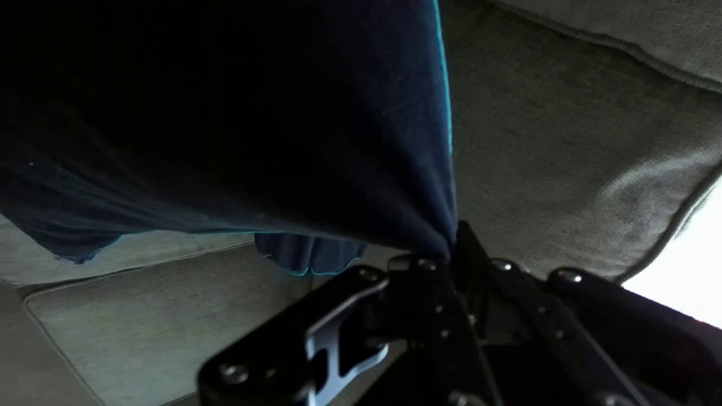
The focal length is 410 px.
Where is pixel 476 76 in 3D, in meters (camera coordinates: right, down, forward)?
(0.112, -0.128, 0.413)

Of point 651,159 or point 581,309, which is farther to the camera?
point 651,159

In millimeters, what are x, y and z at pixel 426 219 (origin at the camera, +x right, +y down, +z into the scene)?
(22, 5, 146)

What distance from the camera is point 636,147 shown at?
0.369 meters

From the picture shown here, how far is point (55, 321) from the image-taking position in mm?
813

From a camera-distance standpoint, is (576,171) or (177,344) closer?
(576,171)

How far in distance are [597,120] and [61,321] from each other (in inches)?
38.46

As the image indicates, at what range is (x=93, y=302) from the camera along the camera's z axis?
822mm

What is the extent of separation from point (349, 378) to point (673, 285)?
18.96 inches

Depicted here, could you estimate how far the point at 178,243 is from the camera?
80.2 centimetres

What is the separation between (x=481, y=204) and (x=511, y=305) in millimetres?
377

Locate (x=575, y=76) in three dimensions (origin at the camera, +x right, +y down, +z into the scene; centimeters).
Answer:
(19.0, -11.6, 37.2)

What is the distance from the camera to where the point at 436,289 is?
10.9cm

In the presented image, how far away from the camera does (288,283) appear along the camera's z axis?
3.388 feet

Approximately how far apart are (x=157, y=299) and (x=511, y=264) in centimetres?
91.8

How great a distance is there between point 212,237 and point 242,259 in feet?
0.367

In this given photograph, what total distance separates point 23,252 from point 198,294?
334 mm

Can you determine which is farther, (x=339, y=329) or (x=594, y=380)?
(x=339, y=329)

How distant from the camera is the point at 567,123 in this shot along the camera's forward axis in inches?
15.25

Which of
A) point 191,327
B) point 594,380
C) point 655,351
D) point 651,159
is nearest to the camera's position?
point 594,380

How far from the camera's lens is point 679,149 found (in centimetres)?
35.8

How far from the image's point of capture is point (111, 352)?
934 millimetres

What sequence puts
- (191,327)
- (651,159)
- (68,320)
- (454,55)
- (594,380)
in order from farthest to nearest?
(191,327) → (68,320) → (454,55) → (651,159) → (594,380)
